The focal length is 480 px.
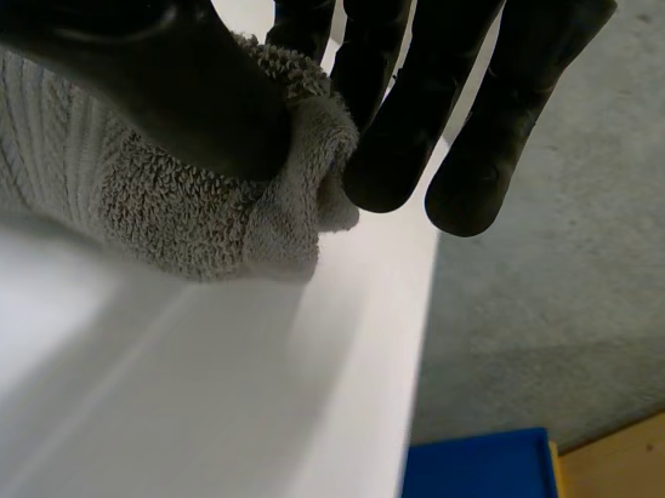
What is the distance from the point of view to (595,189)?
647 mm

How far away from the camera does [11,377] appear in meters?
0.15

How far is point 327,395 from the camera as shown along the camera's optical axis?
24.3 centimetres

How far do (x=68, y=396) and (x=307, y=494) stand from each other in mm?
108

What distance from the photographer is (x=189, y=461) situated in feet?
0.59

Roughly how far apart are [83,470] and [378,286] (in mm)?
208

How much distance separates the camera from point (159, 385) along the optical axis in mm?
187

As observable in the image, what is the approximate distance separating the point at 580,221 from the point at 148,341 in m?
0.64

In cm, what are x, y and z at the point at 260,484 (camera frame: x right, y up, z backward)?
(-3.0, -9.6, -19.5)

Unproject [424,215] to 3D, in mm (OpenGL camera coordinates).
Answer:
(81, 30, -427)

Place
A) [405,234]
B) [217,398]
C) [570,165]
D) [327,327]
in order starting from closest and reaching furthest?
[217,398], [327,327], [405,234], [570,165]

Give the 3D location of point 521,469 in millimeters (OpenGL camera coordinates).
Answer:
(329, -386, -853)

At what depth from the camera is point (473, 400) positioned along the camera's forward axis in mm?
903

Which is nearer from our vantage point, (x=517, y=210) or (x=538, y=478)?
(x=517, y=210)

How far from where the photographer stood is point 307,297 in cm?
26.9

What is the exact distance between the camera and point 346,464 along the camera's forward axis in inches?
9.06

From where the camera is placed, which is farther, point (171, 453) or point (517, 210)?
point (517, 210)

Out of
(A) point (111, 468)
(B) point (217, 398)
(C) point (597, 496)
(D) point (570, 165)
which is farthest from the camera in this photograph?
(C) point (597, 496)

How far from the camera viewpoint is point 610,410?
0.83 meters

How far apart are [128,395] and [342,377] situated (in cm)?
11.6

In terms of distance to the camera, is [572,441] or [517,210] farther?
[572,441]

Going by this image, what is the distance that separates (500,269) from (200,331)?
618 mm
